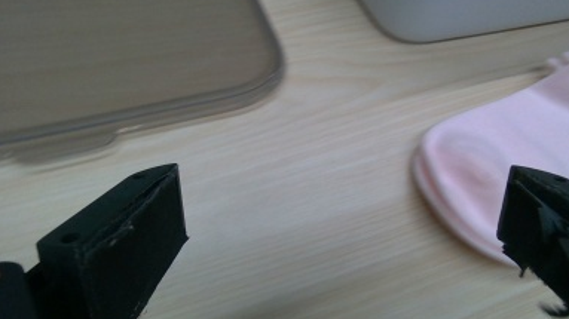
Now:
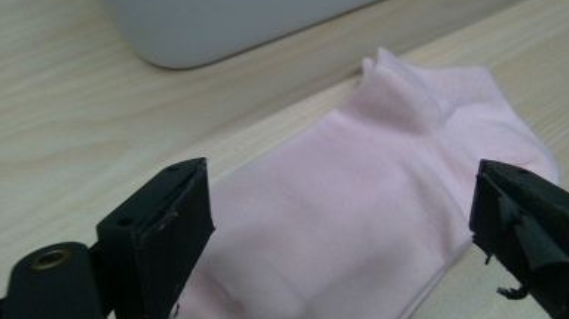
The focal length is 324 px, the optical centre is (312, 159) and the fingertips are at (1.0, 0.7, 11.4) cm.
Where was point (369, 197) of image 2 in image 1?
[559, 150]
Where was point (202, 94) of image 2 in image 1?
[425, 61]
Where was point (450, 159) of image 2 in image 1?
out of view
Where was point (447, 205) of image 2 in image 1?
out of view
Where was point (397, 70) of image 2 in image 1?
out of view
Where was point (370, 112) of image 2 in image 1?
[558, 94]
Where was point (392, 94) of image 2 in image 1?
out of view
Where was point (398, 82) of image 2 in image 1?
out of view
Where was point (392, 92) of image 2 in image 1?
out of view
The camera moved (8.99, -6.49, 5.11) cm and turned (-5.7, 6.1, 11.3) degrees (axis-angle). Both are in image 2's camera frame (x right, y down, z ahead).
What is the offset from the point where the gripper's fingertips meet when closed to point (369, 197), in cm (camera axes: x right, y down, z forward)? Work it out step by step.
Match in image 1: (559, 150)
Lens distortion: small
Corrected for the turn = (559, 150) rotated by (5.7, -6.1, -11.3) degrees = (503, 77)
Disparity in x = 503 − 369 = 134 px
Pixels from centre = 503 − 312 = 191 px
Depth = (focal length × move right − pixels from centre × move ahead) ÷ disparity = (324 × 8.99 − 191 × 5.11) ÷ 134 = (2912.76 − 976.01) ÷ 134 = 1936.75 ÷ 134 = 14.5 cm
Right of the camera = (x − centre x) × depth ÷ focal length = (369 − 312) × 14.5 ÷ 324 = 2.6 cm
Down from the camera = (y − centre y) × depth ÷ focal length = (197 − 159) × 14.5 ÷ 324 = 1.7 cm
Offset = (right, down, depth) − fingertips = (2.6, 1.7, 14.5) − (1.0, 0.7, 11.4) = (1.6, 1.0, 3.1) cm
If I closed now, would that point be between the fingertips? no
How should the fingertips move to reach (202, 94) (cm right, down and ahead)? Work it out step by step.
Match in image 1: (425, 61)
Lens distortion: small
Corrected for the turn = (425, 61) rotated by (5.7, -6.1, -11.3) degrees = (367, 11)
Disparity in x = 367 − 202 = 165 px
Pixels from centre = 367 − 312 = 55 px
Depth = (focal length × move right − pixels from centre × move ahead) ÷ disparity = (324 × 8.99 − 55 × 5.11) ÷ 165 = (2912.76 − 281.05) ÷ 165 = 2631.71 ÷ 165 = 15.9 cm
Right of the camera = (x − centre x) × depth ÷ focal length = (202 − 312) × 15.9 ÷ 324 = -5.4 cm
Down from the camera = (y − centre y) × depth ÷ focal length = (94 − 159) × 15.9 ÷ 324 = -3.2 cm
Offset = (right, down, depth) − fingertips = (-5.4, -3.2, 15.9) − (1.0, 0.7, 11.4) = (-6.4, -3.9, 4.5) cm
If I closed now, would that point be between the fingertips? no
